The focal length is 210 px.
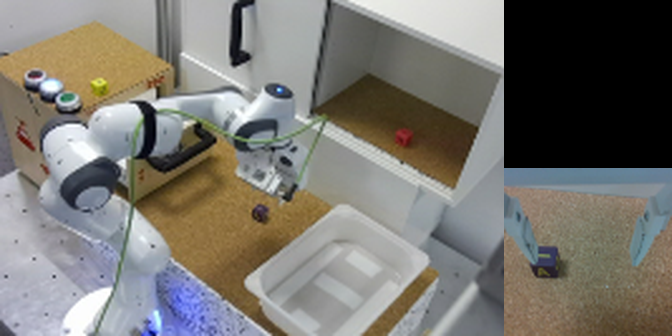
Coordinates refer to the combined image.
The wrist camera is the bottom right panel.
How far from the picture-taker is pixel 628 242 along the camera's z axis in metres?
0.355

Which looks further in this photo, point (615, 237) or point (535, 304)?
point (615, 237)

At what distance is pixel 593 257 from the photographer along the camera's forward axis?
1.116 feet

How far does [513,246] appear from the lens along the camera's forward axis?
0.356m

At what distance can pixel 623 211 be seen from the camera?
0.401 meters

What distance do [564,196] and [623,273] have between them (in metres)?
0.206

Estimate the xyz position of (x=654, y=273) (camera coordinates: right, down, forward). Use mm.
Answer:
(98, 31, 320)

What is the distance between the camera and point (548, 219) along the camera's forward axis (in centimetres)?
39.3

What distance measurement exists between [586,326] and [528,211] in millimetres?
248

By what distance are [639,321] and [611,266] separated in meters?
0.090

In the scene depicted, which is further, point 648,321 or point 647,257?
point 647,257

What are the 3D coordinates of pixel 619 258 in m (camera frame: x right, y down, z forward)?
(0.046, 0.011, 0.337)

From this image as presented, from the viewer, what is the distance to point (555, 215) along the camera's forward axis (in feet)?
1.309

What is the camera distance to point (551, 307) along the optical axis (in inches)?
11.50

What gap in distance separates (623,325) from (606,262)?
0.321ft

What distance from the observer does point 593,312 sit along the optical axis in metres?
0.286

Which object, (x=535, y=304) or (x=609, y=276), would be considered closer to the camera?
(x=535, y=304)
